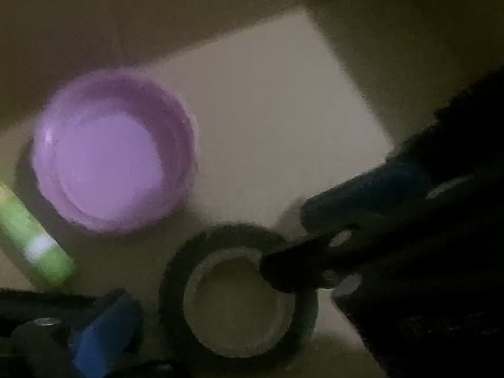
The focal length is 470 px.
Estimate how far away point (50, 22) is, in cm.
15.6
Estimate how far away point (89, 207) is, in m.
0.172
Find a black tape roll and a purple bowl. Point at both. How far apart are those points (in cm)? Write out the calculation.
Black tape roll: pixel (226, 247), depth: about 17.5 cm
Purple bowl: pixel (116, 141), depth: about 19.0 cm
Offset across the image: about 6.3 cm
Depth offset = 19.0 - 17.5 = 1.5 cm
Distance = sqrt(offset across the image^2 + depth offset^2) = sqrt(6.3^2 + 1.5^2) = 6.5 cm
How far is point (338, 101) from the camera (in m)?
0.220
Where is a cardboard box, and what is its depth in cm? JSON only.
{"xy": [316, 3], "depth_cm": 23.6}
